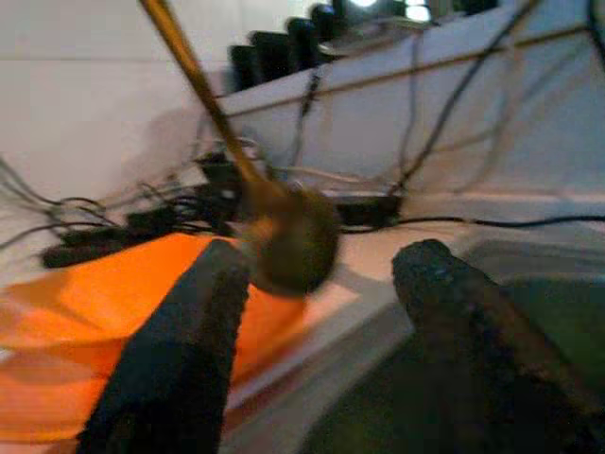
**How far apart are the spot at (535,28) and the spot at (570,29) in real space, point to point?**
Somewhere around 2.9 centimeters.

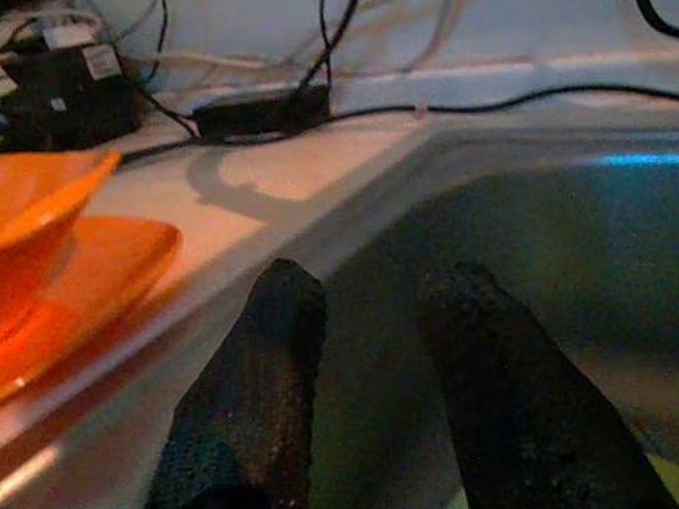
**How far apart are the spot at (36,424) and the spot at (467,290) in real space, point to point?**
Somewhere around 15.9 centimeters.

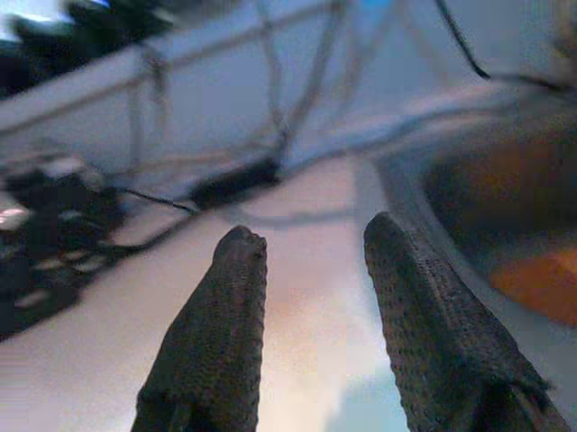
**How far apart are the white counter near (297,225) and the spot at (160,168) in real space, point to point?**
Somewhere around 30.2 centimeters.

